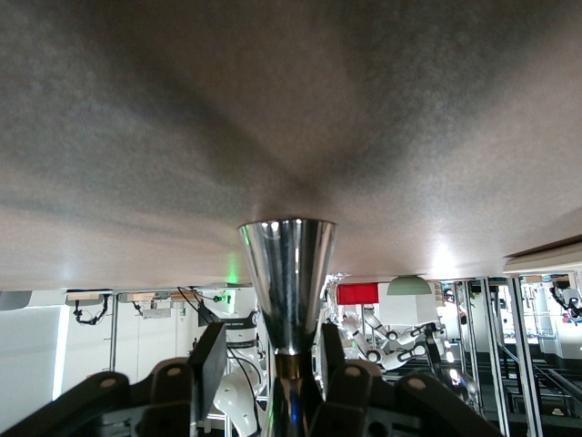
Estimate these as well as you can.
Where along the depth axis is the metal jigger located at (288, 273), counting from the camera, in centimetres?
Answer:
12.5
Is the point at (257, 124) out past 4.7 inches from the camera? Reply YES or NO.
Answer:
NO.
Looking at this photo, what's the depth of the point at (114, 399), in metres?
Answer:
0.104
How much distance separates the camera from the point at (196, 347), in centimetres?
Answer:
13.6
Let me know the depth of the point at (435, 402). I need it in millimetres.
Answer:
99
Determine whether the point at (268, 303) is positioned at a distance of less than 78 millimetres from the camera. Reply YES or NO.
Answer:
NO.
